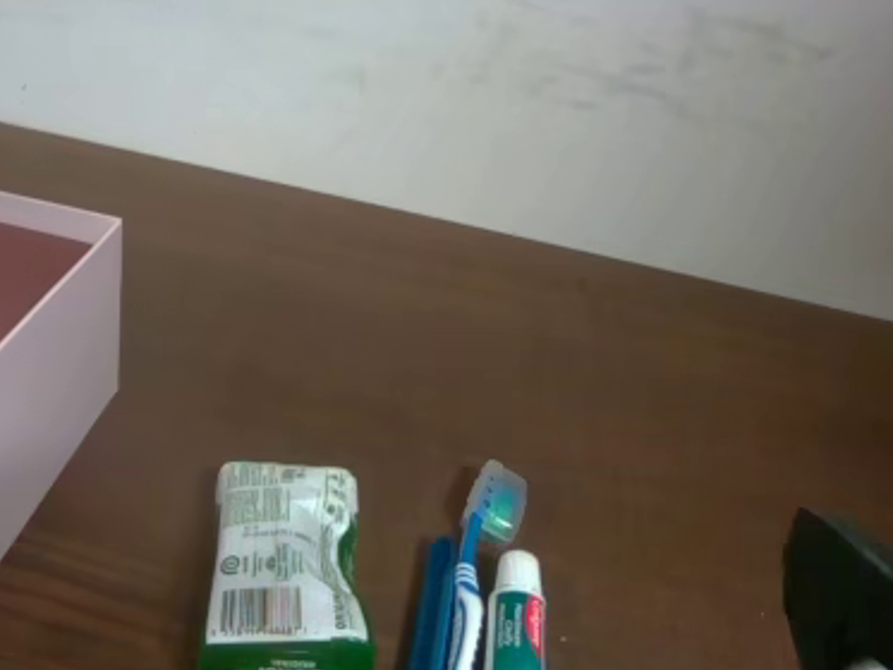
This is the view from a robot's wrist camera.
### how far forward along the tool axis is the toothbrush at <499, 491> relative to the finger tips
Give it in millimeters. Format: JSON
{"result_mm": 203}

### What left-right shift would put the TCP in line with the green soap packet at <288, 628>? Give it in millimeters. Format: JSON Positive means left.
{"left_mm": 21}

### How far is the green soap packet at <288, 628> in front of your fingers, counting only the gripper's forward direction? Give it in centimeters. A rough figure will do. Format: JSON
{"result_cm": 10}

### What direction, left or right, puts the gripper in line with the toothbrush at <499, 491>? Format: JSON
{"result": "right"}

